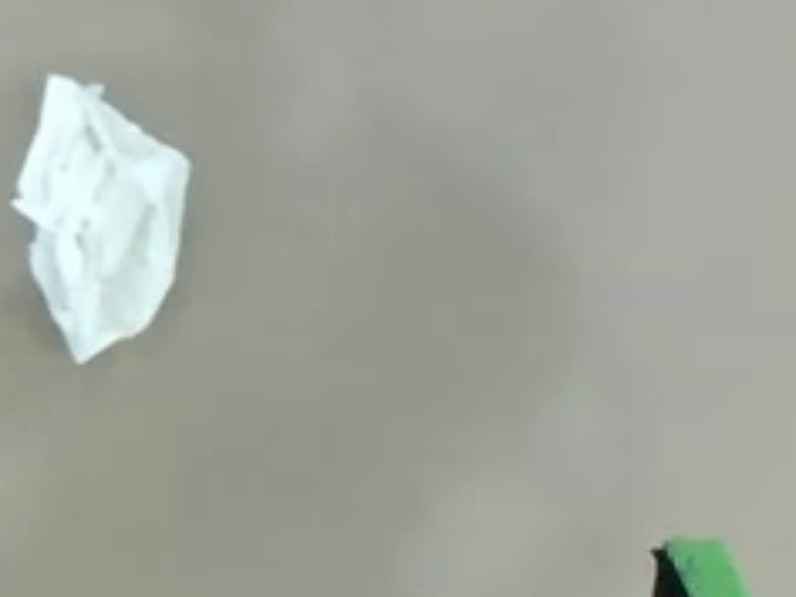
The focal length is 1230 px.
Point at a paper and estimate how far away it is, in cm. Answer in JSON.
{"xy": [99, 187], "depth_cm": 28.7}
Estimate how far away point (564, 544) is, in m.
0.322
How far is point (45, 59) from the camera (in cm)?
29.6
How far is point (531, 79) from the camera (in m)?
0.306
